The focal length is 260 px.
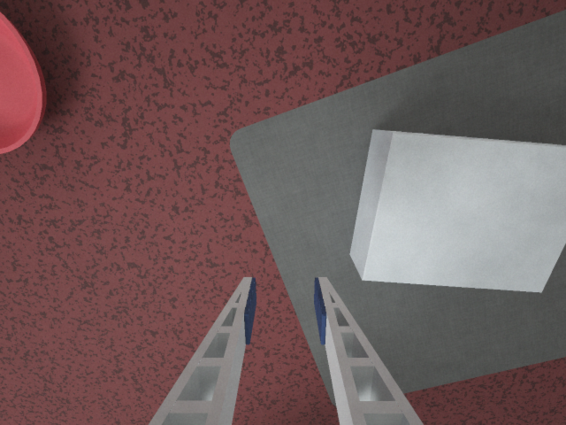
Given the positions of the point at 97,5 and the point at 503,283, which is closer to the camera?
the point at 97,5

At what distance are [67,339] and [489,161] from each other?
39.0 cm

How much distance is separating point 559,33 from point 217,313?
33.4 centimetres

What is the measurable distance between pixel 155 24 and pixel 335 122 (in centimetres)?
13.7

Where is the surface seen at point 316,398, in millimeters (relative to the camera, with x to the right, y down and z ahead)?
(36, 205, 291)

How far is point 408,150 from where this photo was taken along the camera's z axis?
6.31 inches

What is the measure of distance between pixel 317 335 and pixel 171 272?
0.151m

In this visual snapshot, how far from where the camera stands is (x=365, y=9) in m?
0.170

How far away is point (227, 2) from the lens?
0.554 ft

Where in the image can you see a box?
(461, 212)

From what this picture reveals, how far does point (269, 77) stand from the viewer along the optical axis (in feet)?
0.602

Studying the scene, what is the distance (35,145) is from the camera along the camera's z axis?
20.0 centimetres

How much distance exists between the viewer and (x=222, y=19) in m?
0.172

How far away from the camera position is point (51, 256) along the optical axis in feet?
0.760

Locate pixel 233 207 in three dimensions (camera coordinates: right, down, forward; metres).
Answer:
(-0.041, -0.004, 0.216)

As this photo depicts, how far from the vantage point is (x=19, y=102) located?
0.609ft

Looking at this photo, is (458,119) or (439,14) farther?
(458,119)

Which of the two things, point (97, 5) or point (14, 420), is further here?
point (14, 420)
